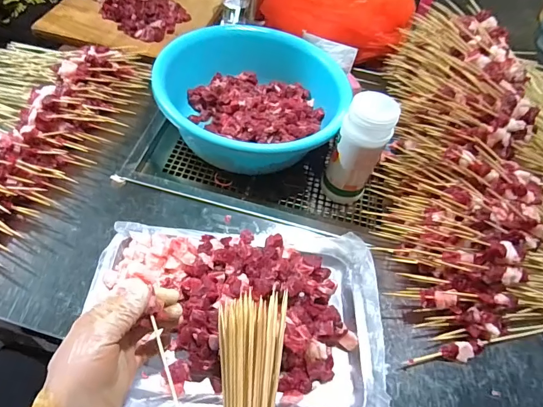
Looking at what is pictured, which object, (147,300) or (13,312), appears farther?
(13,312)

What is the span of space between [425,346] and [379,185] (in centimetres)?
25.8

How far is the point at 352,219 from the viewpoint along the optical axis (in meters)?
0.569

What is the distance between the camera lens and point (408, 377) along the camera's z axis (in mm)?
424

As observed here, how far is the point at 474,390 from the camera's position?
0.428m

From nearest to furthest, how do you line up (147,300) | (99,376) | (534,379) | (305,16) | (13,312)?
(99,376), (147,300), (13,312), (534,379), (305,16)

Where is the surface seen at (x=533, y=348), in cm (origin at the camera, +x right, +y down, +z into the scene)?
(30.3, 16.9, 47.0)

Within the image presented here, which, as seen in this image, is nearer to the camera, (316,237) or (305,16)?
(316,237)

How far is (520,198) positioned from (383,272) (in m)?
0.171

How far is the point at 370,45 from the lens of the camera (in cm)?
74.5

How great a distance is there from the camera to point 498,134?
477 mm

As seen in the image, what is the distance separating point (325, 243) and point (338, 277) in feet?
0.152

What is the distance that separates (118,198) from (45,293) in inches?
6.12

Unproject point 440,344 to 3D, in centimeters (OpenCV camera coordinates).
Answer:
(18.9, 16.0, 44.7)

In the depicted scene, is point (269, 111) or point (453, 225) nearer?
point (453, 225)

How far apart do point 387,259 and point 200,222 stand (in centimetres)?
25.2

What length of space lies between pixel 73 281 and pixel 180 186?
0.188 metres

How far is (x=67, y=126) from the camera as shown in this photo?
1.764 feet

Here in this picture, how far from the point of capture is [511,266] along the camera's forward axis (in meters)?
0.427

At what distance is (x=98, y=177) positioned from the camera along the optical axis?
0.519 metres

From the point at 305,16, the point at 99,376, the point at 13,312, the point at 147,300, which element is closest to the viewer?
the point at 99,376

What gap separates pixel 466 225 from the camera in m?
0.449

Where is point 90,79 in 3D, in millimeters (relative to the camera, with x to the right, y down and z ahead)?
(-290, -199, 577)
